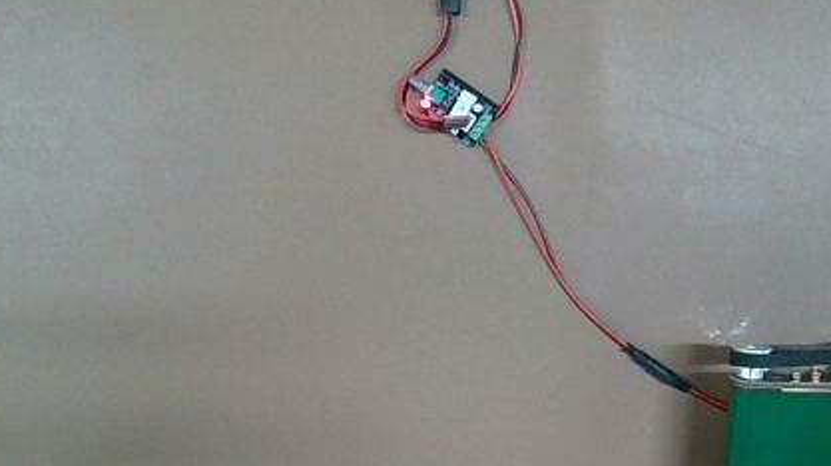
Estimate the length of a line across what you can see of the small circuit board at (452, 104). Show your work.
Actual size ≈ 5.2 cm
Endpoints: (425, 86), (486, 127)
Size in pixels = √((486 − 425)² + (127 − 86)²) = 73 px
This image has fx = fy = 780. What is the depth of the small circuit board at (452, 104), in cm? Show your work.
Distance from the camera = focal length × actual size ÷ size in pixels = 780 × 5.2 ÷ 73 = 55.6 cm
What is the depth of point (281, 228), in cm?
57.0
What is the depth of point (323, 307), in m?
0.58
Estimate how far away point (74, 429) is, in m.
0.59
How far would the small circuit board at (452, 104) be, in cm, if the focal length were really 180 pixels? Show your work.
Distance from the camera = focal length × actual size ÷ size in pixels = 180 × 5.2 ÷ 73 = 12.8 cm
